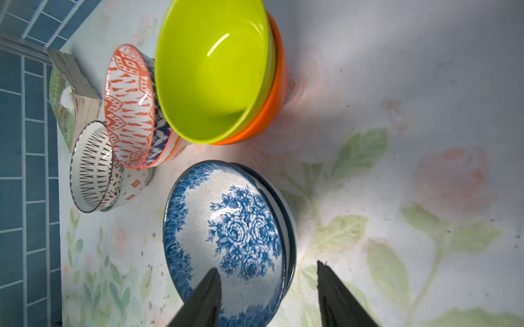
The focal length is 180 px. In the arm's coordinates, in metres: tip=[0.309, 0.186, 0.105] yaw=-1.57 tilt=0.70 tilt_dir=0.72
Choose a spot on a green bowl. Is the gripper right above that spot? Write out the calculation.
Green bowl: pixel (215, 61)
Going straight down, the gripper lands at: (287, 253)
Error right in the image ~ -0.076 m
Error up in the image ~ 0.147 m
Image right, in the arm's axes = (cos(yaw), sin(yaw)) = (cos(-1.57), sin(-1.57)) = (0.001, -1.000)
Image up, in the arm's axes = (-sin(yaw), cos(yaw)) = (1.000, 0.001)
Move = error right * image right + error up * image up = -0.076 * (0.001, -1.000) + 0.147 * (1.000, 0.001) = (0.147, 0.076) m
Goal = tip + move = (0.309, 0.186) + (0.147, 0.076) = (0.456, 0.262) m
Length of the move = sqrt(0.147**2 + 0.076**2) = 0.165 m
Lined up (within 0.02 m)? 0.165 >= 0.02, so no
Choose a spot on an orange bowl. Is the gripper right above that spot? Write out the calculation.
Orange bowl: pixel (273, 103)
Going straight down, the gripper lands at: (287, 253)
Error right in the image ~ -0.014 m
Error up in the image ~ 0.098 m
Image right, in the arm's axes = (cos(yaw), sin(yaw)) = (cos(-1.57), sin(-1.57)) = (0.001, -1.000)
Image up, in the arm's axes = (-sin(yaw), cos(yaw)) = (1.000, 0.001)
Move = error right * image right + error up * image up = -0.014 * (0.001, -1.000) + 0.098 * (1.000, 0.001) = (0.098, 0.014) m
Goal = tip + move = (0.309, 0.186) + (0.098, 0.014) = (0.407, 0.200) m
Length of the move = sqrt(0.098**2 + 0.014**2) = 0.099 m
Lined up (within 0.02 m)? 0.099 >= 0.02, so no
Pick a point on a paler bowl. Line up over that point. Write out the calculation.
Paler bowl: pixel (222, 230)
Going straight down, the gripper lands at: (287, 253)
Error right in the image ~ -0.076 m
Error up in the image ~ -0.003 m
Image right, in the arm's axes = (cos(yaw), sin(yaw)) = (cos(-1.57), sin(-1.57)) = (0.001, -1.000)
Image up, in the arm's axes = (-sin(yaw), cos(yaw)) = (1.000, 0.001)
Move = error right * image right + error up * image up = -0.076 * (0.001, -1.000) + (-0.003) * (1.000, 0.001) = (-0.003, 0.076) m
Goal = tip + move = (0.309, 0.186) + (-0.003, 0.076) = (0.306, 0.262) m
Length of the move = sqrt((-0.003)**2 + 0.076**2) = 0.076 m
Lined up before moving (within 0.02 m)? 0.076 >= 0.02, so no
